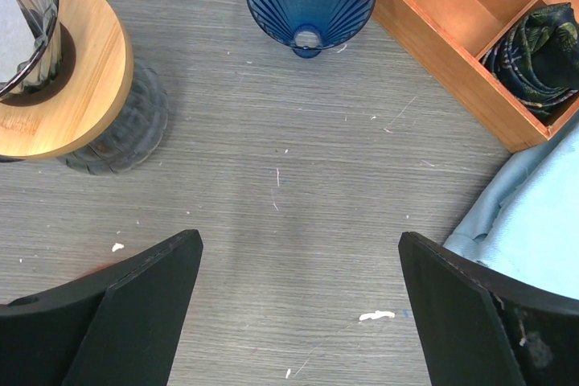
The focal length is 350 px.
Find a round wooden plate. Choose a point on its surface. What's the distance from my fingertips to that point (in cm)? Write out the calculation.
Where the fingertips would meet: pixel (297, 239), depth ≈ 14.9 cm
Round wooden plate: pixel (39, 125), depth ≈ 20.4 cm
Ahead = object depth - fingertip depth = 20.4 - 14.9 = 5.5 cm
Right of the fingertips ≈ -15.4 cm
Down from the fingertips ≈ -6.1 cm
Total distance = √(ahead² + right² + down²) = √(5.5² + (-15.4)² + (-6.1)²) = 17.5 cm
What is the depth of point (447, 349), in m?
0.102
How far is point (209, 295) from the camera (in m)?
0.301
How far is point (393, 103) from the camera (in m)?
0.324
